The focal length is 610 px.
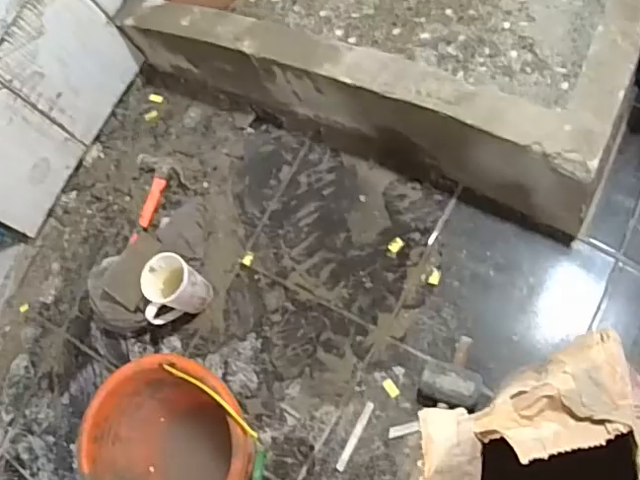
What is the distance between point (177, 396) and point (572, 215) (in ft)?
2.395

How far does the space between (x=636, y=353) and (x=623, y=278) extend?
0.427 feet

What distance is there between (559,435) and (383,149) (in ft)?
2.581

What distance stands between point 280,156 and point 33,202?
0.537 m

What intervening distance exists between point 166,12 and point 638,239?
983mm

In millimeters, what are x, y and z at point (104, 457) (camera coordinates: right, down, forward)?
(-355, 354, 913)

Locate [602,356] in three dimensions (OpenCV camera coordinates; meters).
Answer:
(0.224, 0.080, 0.437)

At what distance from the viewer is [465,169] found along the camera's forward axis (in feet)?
3.408

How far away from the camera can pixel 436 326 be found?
39.13 inches

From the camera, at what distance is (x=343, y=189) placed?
44.85 inches

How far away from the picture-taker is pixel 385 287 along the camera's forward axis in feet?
3.438

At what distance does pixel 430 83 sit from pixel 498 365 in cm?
45.7

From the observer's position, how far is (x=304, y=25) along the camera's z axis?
1.208 m

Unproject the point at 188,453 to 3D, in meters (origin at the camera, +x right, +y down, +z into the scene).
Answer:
(-0.231, 0.376, 1.014)

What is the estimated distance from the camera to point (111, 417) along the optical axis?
928 mm

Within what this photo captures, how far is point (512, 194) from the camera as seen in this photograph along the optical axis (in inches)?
39.89

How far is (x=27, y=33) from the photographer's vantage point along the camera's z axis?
1.035 metres

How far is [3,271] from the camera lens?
4.060ft
